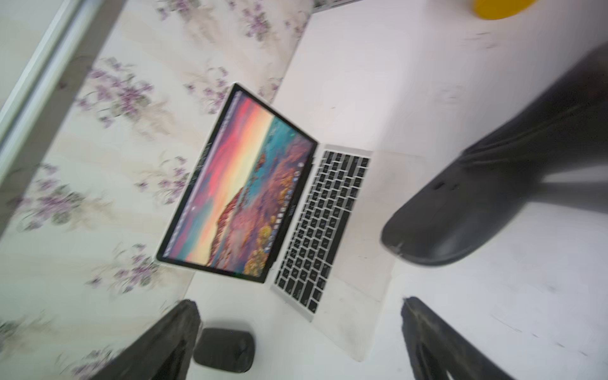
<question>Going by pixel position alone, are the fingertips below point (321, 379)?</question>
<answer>no</answer>
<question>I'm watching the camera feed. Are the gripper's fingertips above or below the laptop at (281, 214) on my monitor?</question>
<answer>below</answer>
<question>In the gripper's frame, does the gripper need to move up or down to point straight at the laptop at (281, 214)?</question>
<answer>down</answer>
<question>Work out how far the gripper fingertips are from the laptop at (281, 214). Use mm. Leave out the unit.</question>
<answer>339</answer>
